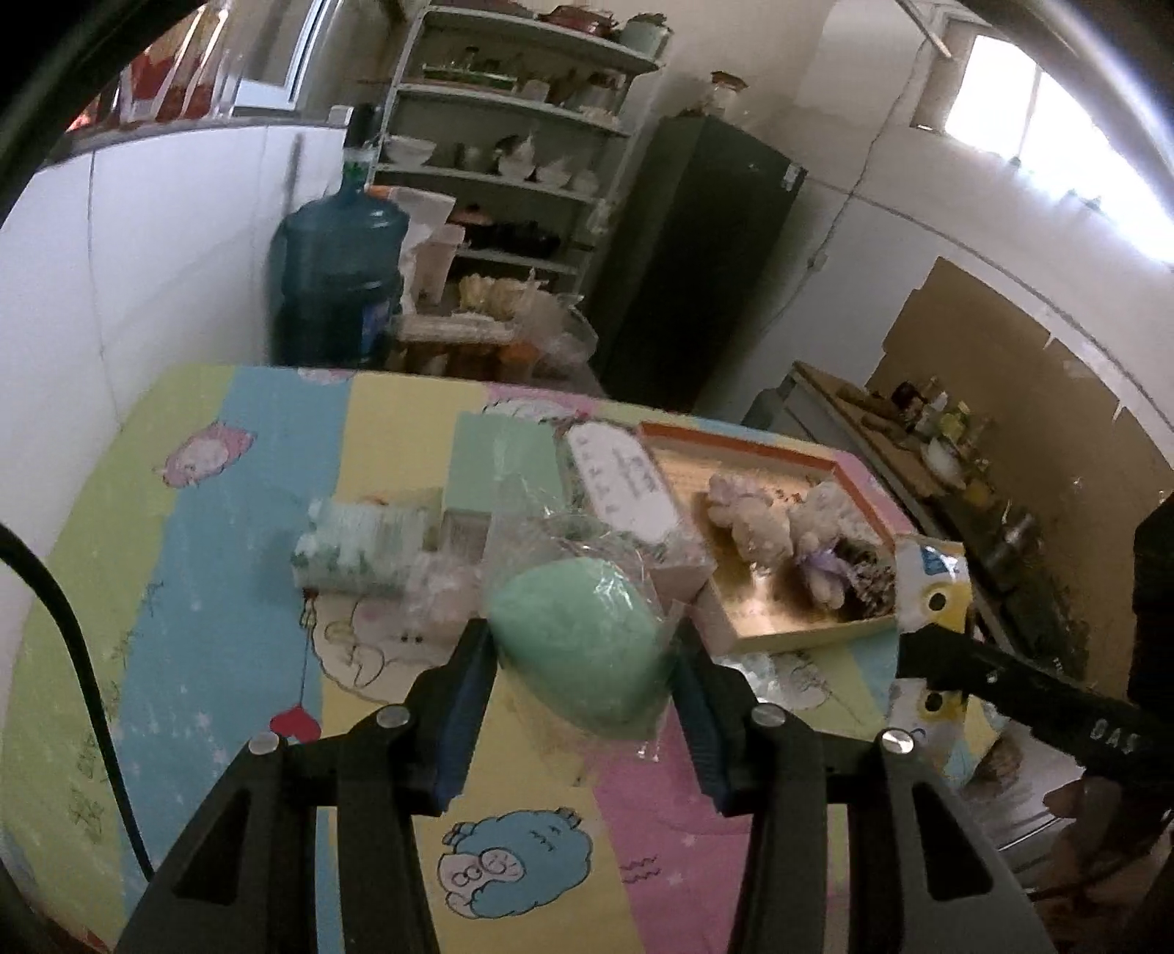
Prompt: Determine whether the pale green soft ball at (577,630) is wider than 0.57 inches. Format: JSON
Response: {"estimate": true}

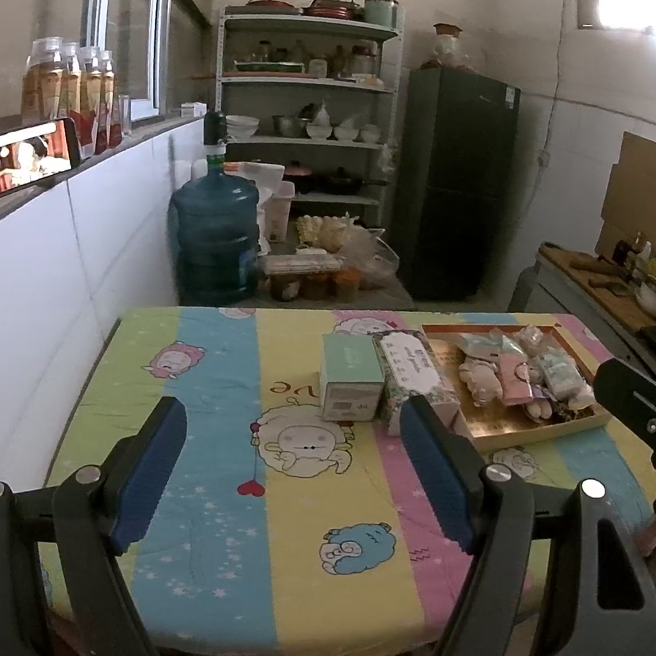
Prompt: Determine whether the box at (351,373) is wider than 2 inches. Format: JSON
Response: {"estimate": true}

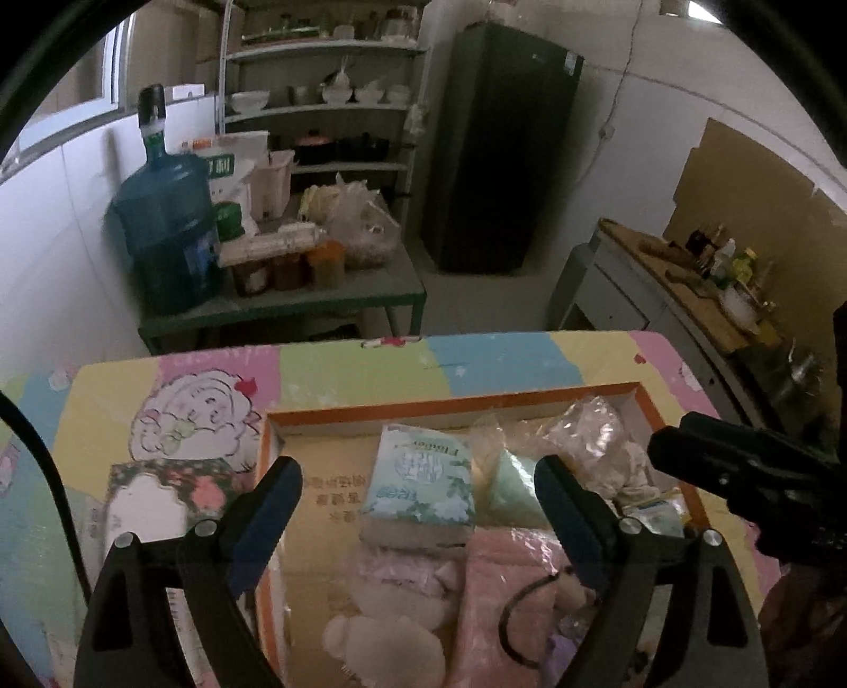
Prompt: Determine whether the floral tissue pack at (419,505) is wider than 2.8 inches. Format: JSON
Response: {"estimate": false}

